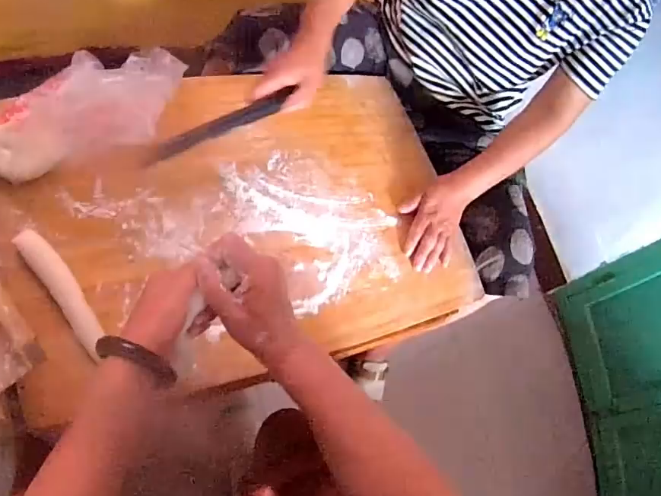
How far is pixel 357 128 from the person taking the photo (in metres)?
0.762

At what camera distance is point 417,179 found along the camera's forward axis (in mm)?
787

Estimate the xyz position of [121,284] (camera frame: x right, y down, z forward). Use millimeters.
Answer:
(-237, 41, 497)

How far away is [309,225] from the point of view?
641mm

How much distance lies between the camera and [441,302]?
722mm

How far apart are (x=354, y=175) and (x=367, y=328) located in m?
0.233

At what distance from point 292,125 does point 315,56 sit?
0.383ft

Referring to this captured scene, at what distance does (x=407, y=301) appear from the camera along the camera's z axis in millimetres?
684

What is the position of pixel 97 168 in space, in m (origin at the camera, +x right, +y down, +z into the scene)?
(-0.279, -0.101, 0.519)

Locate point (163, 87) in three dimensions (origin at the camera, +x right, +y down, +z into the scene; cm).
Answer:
(-19.2, -19.5, 51.5)

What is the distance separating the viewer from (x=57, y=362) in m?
0.420

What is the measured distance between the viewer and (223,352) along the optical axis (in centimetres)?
52.2

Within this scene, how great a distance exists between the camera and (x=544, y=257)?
4.946 feet

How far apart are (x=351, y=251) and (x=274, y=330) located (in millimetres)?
278

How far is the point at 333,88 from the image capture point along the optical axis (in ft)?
2.488
